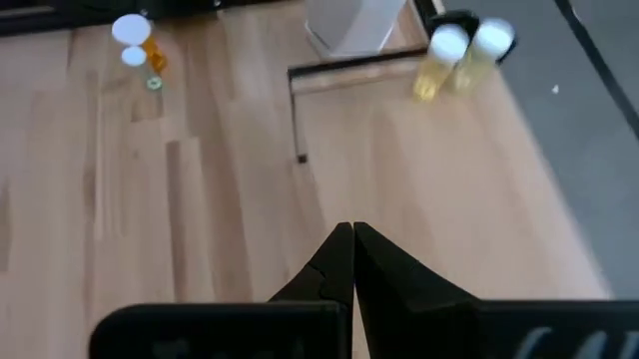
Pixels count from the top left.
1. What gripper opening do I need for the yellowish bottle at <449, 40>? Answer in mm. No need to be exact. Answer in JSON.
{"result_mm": 23}
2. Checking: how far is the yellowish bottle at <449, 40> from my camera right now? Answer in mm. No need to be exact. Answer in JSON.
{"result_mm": 238}
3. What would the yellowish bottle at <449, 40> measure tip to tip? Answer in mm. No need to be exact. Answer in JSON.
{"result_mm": 67}
